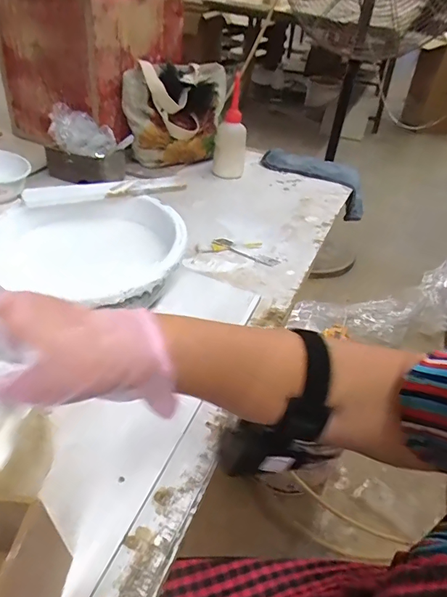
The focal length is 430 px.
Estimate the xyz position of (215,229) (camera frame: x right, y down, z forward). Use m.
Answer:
(-0.014, -0.111, 0.699)

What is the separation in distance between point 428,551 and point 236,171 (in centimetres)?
72.6

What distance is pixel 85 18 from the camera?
2.191 ft

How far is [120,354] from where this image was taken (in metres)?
0.252

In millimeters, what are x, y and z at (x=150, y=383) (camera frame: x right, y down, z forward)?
(-45, 52, 263)

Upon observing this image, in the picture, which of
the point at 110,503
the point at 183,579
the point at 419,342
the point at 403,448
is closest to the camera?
the point at 403,448

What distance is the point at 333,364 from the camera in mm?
313

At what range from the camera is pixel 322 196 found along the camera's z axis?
80.7 cm

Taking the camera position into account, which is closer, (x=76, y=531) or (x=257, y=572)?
(x=76, y=531)

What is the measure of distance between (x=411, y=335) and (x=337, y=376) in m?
1.348

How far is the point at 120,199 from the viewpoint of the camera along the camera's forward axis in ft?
1.804

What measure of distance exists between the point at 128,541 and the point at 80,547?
0.035 metres

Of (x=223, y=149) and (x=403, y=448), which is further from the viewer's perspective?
(x=223, y=149)

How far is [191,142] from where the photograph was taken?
83.6 cm

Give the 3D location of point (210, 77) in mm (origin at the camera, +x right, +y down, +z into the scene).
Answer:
(-26, -436, 849)

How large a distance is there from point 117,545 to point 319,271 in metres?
1.525

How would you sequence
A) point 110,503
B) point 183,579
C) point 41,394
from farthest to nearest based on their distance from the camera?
1. point 183,579
2. point 110,503
3. point 41,394

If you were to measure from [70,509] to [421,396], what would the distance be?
0.277 meters

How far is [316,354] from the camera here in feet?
1.022

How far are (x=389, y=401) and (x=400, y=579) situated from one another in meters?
0.106

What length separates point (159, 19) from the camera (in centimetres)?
79.0

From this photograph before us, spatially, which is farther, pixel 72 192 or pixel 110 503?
pixel 72 192

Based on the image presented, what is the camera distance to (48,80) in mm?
776
